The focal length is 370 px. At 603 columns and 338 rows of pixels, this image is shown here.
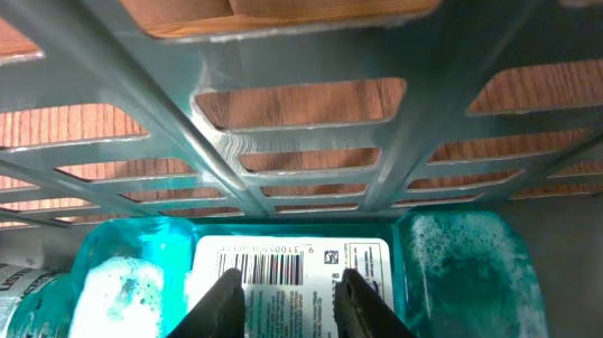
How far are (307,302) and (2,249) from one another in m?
0.12

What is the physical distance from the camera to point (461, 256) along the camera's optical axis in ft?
0.34

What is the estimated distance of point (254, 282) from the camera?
10.5 centimetres

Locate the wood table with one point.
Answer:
[298,105]

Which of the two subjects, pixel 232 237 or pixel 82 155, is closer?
pixel 82 155

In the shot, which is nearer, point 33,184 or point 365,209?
point 33,184

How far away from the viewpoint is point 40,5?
0.117ft

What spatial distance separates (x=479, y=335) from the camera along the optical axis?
9.7 centimetres

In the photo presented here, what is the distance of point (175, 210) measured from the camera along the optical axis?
11.2 cm

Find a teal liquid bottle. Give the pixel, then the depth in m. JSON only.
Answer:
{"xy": [455, 284], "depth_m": 0.101}

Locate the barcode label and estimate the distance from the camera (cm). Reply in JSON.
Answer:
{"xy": [293, 264], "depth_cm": 10.7}

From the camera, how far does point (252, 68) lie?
0.05 metres

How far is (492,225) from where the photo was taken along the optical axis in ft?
0.36

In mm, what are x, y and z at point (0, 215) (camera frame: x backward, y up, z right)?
(-113, -15, -96)

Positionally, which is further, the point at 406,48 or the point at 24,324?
the point at 24,324

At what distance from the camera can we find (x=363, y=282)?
0.08m

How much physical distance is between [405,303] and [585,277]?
7.7 cm

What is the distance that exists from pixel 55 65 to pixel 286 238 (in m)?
0.08

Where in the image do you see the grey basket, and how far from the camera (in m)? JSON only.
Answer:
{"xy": [298, 60], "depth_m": 0.045}

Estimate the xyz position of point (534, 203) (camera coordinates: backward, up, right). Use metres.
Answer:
(-0.135, -0.012, 0.085)
